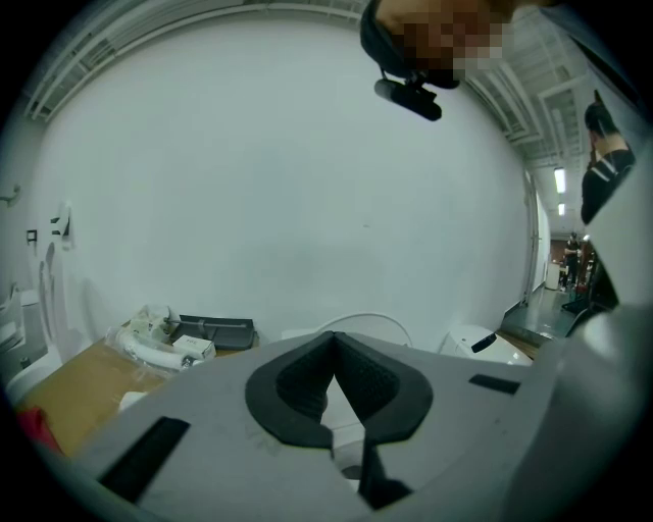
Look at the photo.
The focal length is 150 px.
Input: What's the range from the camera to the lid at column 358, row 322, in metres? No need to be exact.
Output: 0.32 m.
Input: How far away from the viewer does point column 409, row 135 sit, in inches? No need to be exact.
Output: 21 in.
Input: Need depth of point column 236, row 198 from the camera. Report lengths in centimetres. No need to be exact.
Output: 42 cm.
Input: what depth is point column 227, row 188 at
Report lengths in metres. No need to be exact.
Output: 0.41 m.
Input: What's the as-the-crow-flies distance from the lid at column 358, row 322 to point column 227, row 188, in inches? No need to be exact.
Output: 21 in.
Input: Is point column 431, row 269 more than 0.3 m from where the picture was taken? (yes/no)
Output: Yes.
